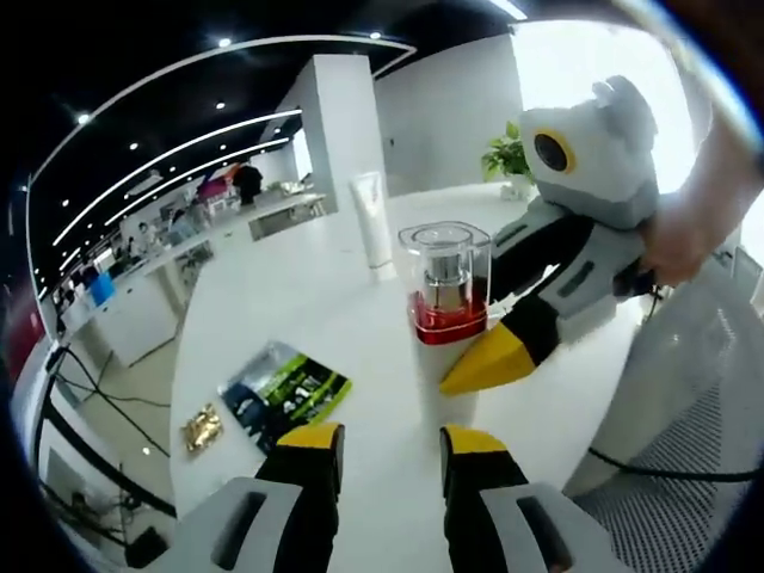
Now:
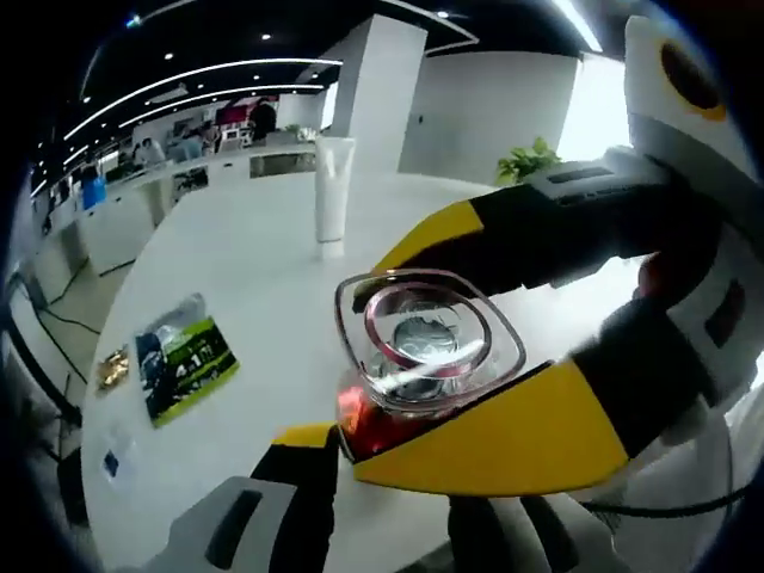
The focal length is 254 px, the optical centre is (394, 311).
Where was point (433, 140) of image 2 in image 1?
[410, 157]
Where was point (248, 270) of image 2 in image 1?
[314, 308]
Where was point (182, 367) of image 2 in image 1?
[288, 402]
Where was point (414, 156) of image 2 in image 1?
[399, 179]
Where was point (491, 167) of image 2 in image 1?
[475, 167]
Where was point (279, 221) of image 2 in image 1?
[317, 264]
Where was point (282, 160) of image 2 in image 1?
[275, 218]
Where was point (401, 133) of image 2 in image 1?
[379, 160]
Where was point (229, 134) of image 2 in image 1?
[216, 207]
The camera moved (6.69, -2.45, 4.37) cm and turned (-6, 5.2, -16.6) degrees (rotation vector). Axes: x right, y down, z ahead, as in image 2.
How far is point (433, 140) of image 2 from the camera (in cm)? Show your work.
Same point in image 1: (410, 157)
Lens distortion: too large to triangulate
Depth ≈ 262.7 cm
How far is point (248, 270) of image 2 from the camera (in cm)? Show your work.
Same point in image 1: (314, 308)
Lens distortion: too large to triangulate
Depth ≈ 32.7 cm
